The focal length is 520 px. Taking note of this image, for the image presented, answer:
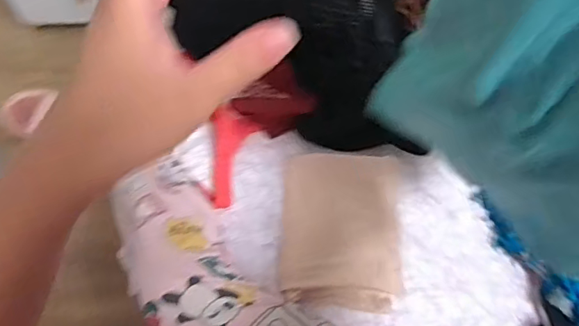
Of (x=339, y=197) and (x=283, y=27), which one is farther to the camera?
(x=339, y=197)

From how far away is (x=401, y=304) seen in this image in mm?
708

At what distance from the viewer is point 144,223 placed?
0.642 metres

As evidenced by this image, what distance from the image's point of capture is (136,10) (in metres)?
0.215

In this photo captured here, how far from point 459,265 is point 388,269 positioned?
113mm

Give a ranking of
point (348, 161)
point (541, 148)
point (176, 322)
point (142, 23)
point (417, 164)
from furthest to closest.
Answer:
point (417, 164), point (348, 161), point (176, 322), point (541, 148), point (142, 23)

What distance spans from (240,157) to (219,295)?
0.252 meters

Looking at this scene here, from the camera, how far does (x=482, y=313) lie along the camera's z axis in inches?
28.03

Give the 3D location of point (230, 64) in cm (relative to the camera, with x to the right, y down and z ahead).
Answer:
(-2.5, -4.2, 22.2)

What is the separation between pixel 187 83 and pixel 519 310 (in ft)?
2.163

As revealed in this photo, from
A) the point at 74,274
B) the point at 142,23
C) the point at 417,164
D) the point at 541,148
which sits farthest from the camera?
the point at 74,274

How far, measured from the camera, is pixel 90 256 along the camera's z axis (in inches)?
42.33

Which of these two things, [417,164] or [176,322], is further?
[417,164]

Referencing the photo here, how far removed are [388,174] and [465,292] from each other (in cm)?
20.1

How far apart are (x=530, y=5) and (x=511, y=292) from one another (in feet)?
1.902

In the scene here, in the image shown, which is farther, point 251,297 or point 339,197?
point 339,197

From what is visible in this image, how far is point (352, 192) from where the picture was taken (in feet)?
2.313

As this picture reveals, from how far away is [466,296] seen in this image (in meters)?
0.726

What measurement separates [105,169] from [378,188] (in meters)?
0.521

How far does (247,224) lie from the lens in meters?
0.740

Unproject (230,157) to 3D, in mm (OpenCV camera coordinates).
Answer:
(-88, -8, 777)

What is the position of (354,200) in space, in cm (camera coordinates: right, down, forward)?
(8.9, 5.1, 70.6)

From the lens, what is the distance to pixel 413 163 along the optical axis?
2.583ft
